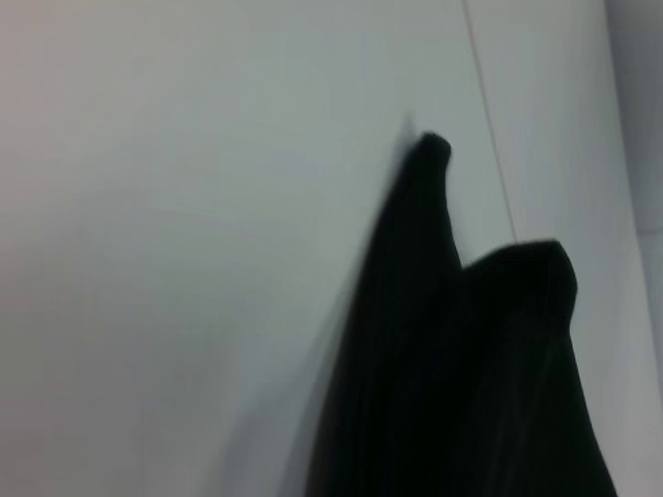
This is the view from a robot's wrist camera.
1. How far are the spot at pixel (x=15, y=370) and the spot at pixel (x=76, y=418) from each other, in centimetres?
1.5 centimetres
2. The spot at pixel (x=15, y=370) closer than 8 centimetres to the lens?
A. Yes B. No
B.
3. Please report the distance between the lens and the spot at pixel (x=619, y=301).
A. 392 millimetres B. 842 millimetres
B.
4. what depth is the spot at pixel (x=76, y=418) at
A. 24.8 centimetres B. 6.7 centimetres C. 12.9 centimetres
C.
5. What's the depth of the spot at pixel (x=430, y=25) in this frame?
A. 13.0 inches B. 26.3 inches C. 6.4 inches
A.
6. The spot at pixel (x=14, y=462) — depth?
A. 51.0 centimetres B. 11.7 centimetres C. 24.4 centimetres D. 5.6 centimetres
B.
